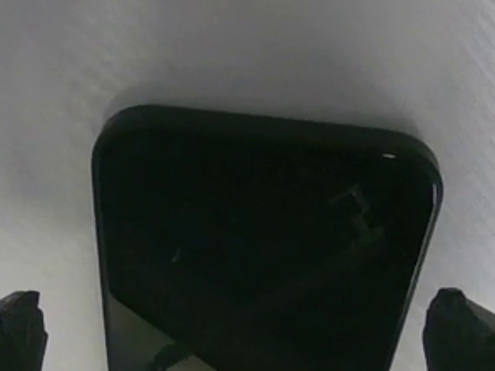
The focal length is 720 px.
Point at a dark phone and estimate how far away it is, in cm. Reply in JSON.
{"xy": [263, 213], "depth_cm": 15.5}
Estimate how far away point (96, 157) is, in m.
0.15
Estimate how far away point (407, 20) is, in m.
0.14
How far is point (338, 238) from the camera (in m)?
0.16
